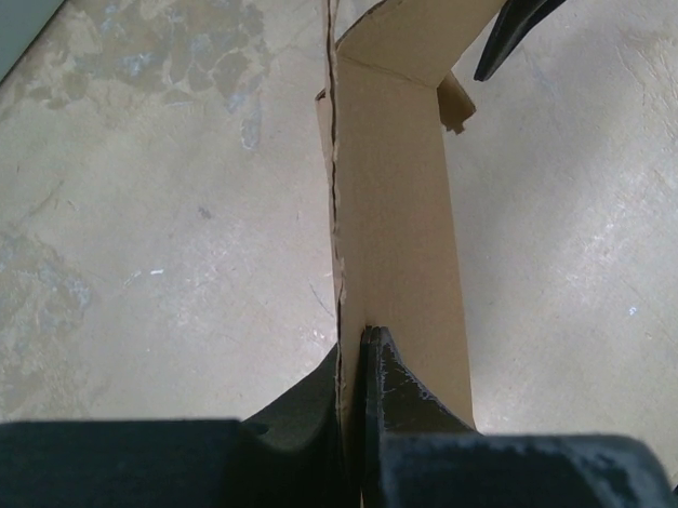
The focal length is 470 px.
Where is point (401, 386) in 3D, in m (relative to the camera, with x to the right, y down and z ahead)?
(0.014, 0.028, 0.098)

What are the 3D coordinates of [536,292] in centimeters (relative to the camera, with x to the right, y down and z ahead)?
(13.0, 2.5, 29.2)

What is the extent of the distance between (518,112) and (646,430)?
8.98 inches

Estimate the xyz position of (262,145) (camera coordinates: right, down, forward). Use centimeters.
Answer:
(-4.9, -7.1, 31.4)

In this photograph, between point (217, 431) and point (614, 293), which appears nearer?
point (217, 431)

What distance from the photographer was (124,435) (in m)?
0.036

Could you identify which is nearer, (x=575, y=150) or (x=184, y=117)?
(x=575, y=150)

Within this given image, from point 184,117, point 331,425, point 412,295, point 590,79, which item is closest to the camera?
point 331,425

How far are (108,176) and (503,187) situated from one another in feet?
0.866

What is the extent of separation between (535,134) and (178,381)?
292 mm

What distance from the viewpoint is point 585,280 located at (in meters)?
0.286

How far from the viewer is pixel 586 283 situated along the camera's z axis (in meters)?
0.286

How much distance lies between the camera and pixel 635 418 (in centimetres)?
28.7

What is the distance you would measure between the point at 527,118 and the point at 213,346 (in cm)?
25.8

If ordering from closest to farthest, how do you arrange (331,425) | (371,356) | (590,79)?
(331,425) < (371,356) < (590,79)

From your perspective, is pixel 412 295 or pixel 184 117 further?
pixel 184 117

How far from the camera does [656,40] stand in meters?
0.269

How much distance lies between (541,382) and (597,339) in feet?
0.152

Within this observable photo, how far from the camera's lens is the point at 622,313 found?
28.4 cm

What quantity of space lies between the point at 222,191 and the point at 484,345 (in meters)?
0.203

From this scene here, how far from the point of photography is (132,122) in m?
0.327

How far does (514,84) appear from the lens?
0.285m

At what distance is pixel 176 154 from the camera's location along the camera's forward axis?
0.324 meters
